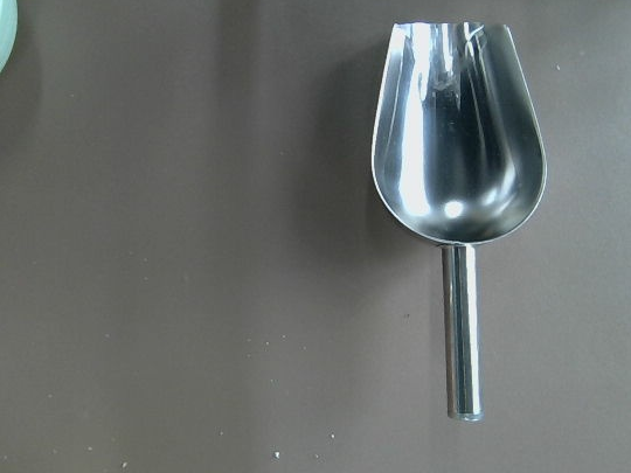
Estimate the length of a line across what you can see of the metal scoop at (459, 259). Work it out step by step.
Actual span ≈ 23.2 cm
Opposite edges: (459, 22), (459, 418)
Apparent span = 418 - 22 = 396 px
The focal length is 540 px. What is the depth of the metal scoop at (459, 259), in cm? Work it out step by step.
Depth = focal length · actual span / apparent span = 540 · 23.2 / 396 = 31.6 cm
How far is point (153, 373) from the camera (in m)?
0.344
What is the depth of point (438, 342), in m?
0.342
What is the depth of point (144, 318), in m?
0.345
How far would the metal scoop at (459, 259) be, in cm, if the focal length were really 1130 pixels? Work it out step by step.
Depth = focal length · actual span / apparent span = 1130 · 23.2 / 396 = 66.2 cm
